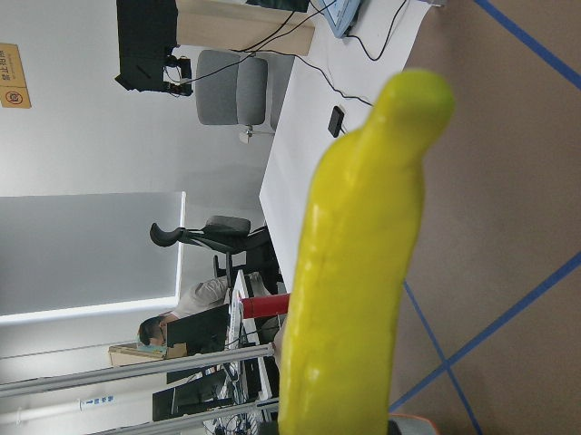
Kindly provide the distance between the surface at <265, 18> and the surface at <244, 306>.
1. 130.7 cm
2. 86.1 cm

2

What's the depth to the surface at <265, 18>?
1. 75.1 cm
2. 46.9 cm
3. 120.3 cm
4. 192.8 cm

3

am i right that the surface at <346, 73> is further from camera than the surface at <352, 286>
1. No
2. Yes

2

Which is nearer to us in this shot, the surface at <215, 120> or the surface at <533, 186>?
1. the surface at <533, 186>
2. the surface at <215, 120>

1

